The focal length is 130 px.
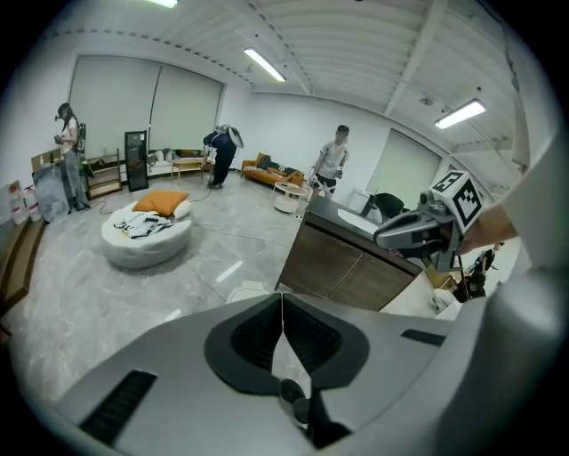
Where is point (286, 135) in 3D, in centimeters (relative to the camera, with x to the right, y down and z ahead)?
(11.8, -259.5, 330.9)

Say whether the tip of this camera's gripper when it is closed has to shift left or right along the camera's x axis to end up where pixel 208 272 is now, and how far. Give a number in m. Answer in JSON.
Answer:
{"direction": "left", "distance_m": 0.637}

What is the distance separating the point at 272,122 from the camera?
328.1 centimetres

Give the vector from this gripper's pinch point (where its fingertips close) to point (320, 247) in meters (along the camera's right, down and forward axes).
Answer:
(0.215, 0.056, 0.654)

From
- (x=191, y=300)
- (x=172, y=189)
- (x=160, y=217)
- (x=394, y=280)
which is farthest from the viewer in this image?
(x=172, y=189)

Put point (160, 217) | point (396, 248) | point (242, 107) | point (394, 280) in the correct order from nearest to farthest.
point (396, 248) → point (394, 280) → point (160, 217) → point (242, 107)

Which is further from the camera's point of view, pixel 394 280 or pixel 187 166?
pixel 187 166

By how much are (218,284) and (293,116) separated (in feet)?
13.598

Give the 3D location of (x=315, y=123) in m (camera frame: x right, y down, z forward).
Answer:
(0.849, -2.736, 2.908)

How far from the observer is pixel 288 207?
2381mm

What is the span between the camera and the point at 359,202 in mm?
2863

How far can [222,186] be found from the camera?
110.13 inches

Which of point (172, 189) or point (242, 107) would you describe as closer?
point (172, 189)

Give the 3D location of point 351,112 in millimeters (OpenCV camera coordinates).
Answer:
(1698, -2851, 2463)

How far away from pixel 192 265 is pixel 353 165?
12.352ft

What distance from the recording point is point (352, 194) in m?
3.250

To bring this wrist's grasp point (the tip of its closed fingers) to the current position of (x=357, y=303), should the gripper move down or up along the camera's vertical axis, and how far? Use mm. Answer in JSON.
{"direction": "down", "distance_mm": 479}

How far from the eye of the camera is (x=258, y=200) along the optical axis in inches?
103.24

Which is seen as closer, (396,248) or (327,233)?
(396,248)

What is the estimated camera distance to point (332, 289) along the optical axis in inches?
33.69

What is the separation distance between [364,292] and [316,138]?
3.629m

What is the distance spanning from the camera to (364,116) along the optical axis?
2.382m

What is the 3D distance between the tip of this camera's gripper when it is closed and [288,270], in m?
0.860

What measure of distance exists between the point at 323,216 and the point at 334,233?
0.113 meters

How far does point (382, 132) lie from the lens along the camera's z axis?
2.374m

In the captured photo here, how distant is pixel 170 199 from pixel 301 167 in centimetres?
325.0

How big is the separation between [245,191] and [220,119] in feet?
7.789
